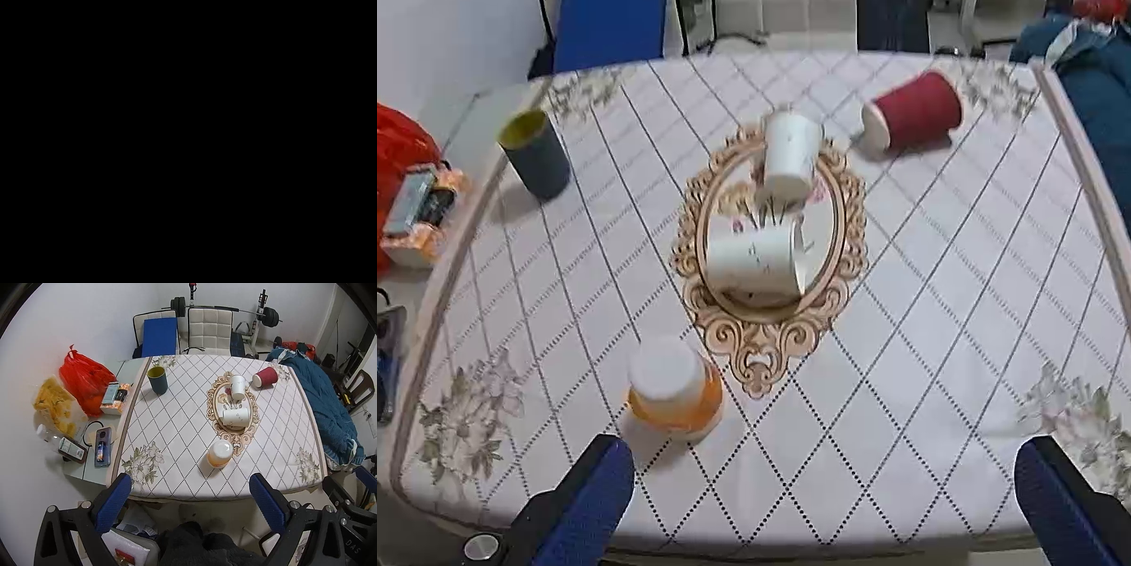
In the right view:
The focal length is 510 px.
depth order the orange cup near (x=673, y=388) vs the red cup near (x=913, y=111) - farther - the red cup
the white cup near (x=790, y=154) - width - 5.8 centimeters
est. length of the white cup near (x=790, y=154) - 11.1 centimeters
